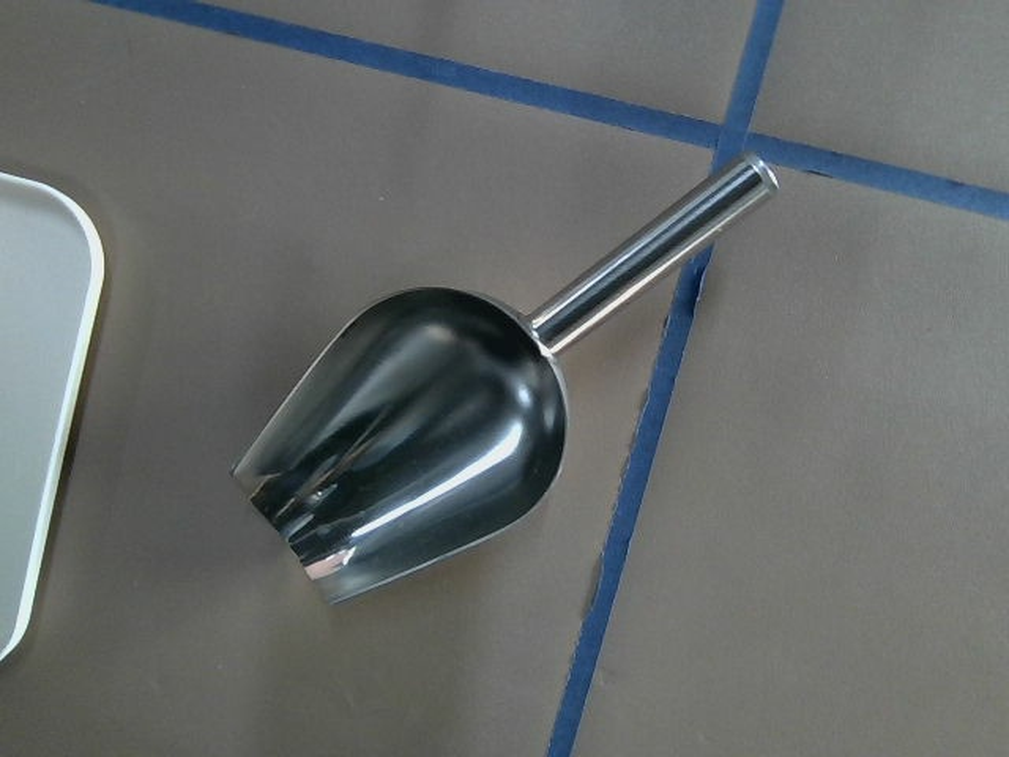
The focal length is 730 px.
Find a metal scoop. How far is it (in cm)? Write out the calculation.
Position in the image: (415, 442)
Opposite edges: (284, 536), (766, 164)
Span in the image = √((766 - 284)² + (536 - 164)²) = 609 px
Actual span ≈ 24.0 cm
Depth = focal length × actual span / span in the image = 730 × 24.0 / 609 = 28.8 cm
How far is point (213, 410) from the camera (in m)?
0.321
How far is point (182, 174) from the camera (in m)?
0.315
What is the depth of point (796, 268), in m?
0.295
